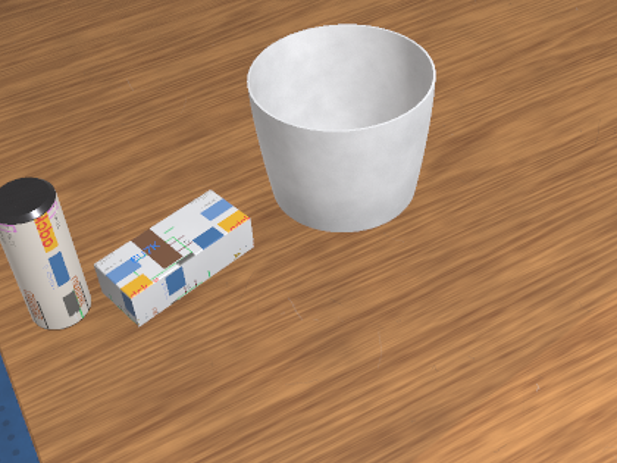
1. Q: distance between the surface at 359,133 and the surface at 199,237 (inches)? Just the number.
6.6
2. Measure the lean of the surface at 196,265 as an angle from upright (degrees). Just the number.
1
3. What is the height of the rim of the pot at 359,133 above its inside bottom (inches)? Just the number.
4.8
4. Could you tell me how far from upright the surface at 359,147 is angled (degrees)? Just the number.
3
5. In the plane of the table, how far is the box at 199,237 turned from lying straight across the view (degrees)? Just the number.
44
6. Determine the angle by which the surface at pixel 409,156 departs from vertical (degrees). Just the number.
6
